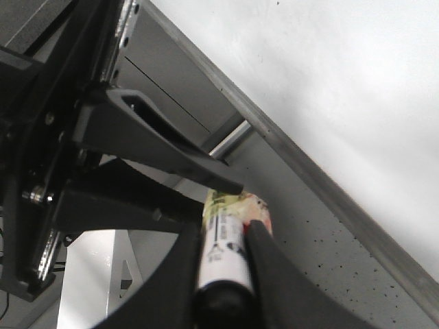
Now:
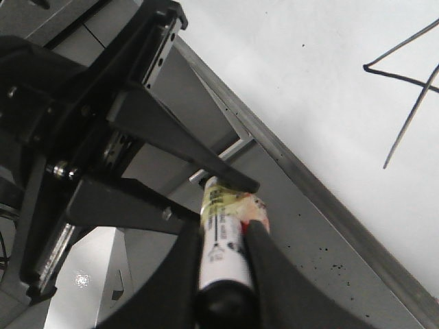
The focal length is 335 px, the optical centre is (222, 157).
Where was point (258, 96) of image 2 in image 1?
[240, 67]
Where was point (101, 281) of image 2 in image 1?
[108, 272]
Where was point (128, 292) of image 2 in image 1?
[136, 282]
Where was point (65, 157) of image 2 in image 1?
moved
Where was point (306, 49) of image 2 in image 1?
[282, 7]
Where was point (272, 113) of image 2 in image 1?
[255, 85]
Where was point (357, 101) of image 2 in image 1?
[340, 62]
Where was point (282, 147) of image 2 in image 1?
[269, 121]
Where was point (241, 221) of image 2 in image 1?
moved
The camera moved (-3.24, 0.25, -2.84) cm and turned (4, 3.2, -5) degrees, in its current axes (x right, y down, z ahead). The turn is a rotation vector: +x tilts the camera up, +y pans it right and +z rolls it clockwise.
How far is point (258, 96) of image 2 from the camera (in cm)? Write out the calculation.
Match in image 1: (240, 67)
Lens distortion: small
Without the rotation = (240, 67) rotated by (-4, -3.2, 5) degrees = (228, 93)
Disparity in x = 228 - 258 = -30 px
Pixels from centre = 228 - 222 = 6 px
Depth = (focal length * move right - pixels from centre * move ahead) / disparity = (335 * (-3.24) - 6 * (-2.84)) / (-30) = (-1085.4 - (-17.04)) / (-30) = -1068.36 / (-30) = 35.6 cm
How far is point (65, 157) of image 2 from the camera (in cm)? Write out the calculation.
Match in image 1: it moved, so can't triangulate
Depth by eye ≈ 14.4 cm
